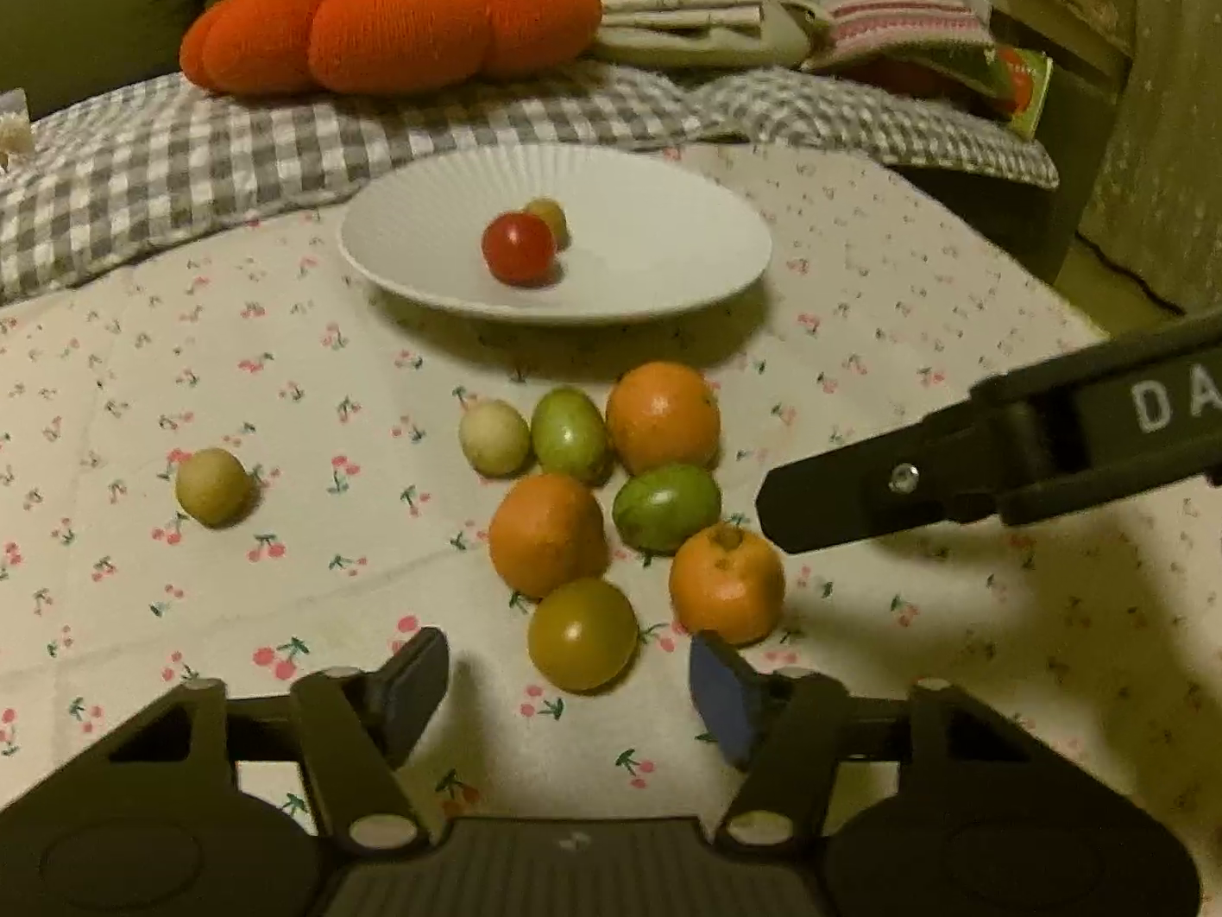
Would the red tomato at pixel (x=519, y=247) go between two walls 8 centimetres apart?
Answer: Yes.
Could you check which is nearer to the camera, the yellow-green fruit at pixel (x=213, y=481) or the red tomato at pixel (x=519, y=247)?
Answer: The yellow-green fruit.
